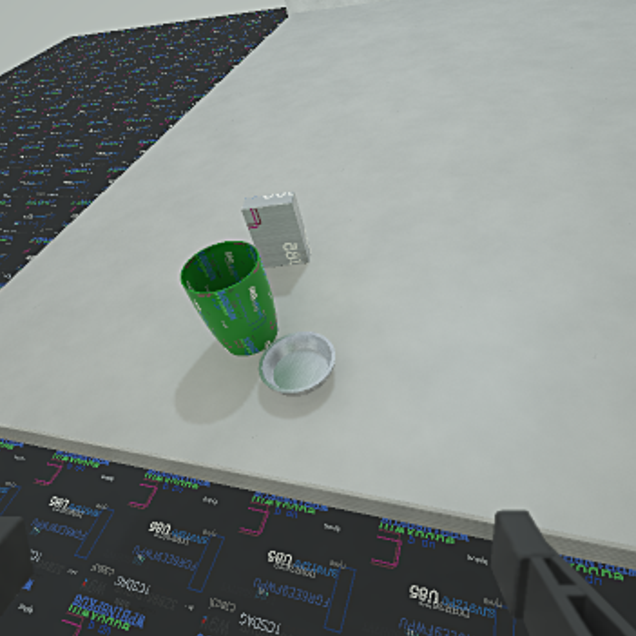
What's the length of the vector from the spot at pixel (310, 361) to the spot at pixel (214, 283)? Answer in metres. 0.110 m
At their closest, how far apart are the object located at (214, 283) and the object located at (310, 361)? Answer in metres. 0.012 m
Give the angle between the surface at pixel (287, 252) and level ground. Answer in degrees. 90 degrees
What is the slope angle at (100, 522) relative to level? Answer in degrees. 0 degrees
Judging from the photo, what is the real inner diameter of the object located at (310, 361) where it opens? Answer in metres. 0.056 m
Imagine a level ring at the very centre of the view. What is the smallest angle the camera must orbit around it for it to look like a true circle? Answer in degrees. 47 degrees
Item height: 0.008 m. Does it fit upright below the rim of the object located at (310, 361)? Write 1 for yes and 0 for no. 1
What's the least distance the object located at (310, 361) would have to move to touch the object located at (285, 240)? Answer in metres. 0.110 m
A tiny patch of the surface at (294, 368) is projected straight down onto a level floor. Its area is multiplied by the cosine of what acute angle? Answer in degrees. 0 degrees
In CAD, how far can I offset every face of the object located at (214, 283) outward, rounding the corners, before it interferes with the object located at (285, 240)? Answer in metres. 0.060 m
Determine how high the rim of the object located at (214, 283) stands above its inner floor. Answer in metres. 0.078 m
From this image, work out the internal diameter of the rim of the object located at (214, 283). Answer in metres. 0.062 m
